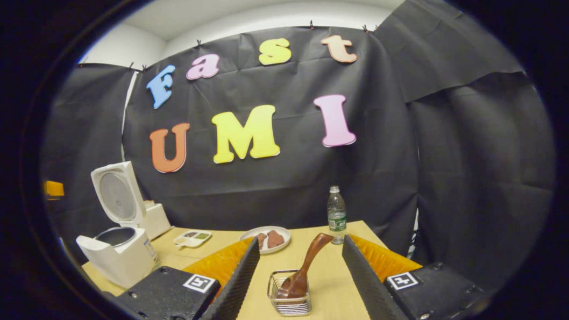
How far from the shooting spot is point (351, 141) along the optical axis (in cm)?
77.4

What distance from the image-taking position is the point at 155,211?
643 millimetres

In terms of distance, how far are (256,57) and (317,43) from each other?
1.277ft

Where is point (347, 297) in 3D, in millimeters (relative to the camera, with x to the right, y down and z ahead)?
(128, 330, 235)

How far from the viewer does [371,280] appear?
2.56 inches

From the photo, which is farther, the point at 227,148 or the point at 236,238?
the point at 227,148

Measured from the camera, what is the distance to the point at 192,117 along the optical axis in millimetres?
861

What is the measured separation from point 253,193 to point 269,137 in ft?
1.039

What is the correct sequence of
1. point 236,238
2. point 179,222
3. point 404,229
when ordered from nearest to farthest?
point 236,238 → point 404,229 → point 179,222

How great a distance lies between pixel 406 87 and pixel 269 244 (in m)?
1.095

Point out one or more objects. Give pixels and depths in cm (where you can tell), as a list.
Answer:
- wooden spoon (304,267)
- toaster (156,219): 62.7 cm
- wire chopstick holder (289,301)
- wooden table (328,319)
- water bottle (335,214)
- small divided dish (192,237): 61.9 cm

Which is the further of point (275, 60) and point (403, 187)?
point (275, 60)

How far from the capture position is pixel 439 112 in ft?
1.691

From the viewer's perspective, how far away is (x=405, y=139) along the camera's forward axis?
2.442ft

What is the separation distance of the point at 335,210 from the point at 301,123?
508mm

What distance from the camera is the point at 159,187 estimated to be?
828 millimetres

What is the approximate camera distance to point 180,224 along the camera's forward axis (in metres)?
0.828

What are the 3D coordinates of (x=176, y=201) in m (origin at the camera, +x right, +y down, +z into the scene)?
(-0.629, 0.256, 0.831)
